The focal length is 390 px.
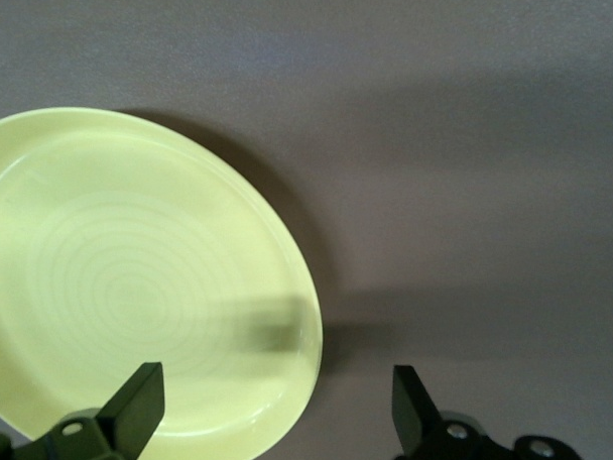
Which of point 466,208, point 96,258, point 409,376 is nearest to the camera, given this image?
point 409,376

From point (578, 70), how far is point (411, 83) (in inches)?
2.24

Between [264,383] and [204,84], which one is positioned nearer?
[204,84]

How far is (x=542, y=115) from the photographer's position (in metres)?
0.14

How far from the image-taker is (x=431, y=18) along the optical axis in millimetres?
135

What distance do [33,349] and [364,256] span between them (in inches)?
6.89

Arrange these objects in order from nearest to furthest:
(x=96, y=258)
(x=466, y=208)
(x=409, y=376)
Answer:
1. (x=409, y=376)
2. (x=466, y=208)
3. (x=96, y=258)

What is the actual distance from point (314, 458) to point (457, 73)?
0.650 ft

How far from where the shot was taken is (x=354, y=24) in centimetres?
13.8

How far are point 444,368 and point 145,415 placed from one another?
0.13 metres

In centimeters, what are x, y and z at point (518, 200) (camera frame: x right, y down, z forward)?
(8.3, -1.2, 15.2)

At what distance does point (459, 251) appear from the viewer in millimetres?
161

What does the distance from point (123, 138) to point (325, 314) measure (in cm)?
11.2

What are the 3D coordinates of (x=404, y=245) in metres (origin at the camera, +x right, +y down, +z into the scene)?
(0.041, 0.007, 0.163)

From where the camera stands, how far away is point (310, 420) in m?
0.20

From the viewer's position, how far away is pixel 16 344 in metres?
0.20

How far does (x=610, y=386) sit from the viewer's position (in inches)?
6.83

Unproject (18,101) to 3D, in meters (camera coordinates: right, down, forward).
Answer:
(-0.119, -0.053, 0.161)

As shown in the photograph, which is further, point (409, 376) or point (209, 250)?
point (209, 250)

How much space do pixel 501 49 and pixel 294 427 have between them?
194 millimetres

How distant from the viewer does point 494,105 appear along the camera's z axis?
0.14m

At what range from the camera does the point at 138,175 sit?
0.16 m
